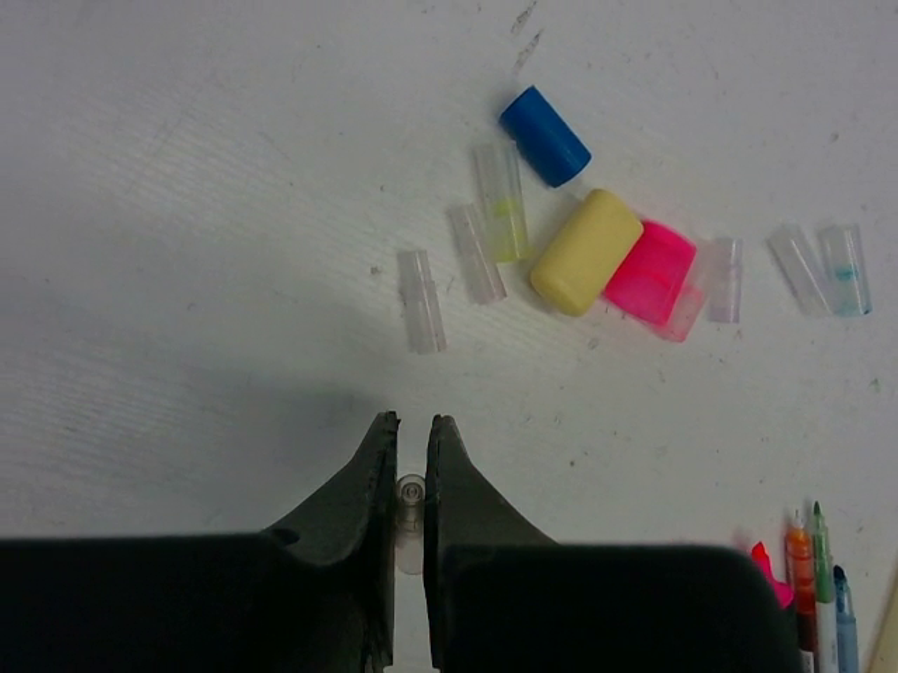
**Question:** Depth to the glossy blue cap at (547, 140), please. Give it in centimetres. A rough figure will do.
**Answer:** Depth: 18 centimetres.

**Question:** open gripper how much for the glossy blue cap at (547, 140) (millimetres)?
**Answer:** roughly 16 millimetres

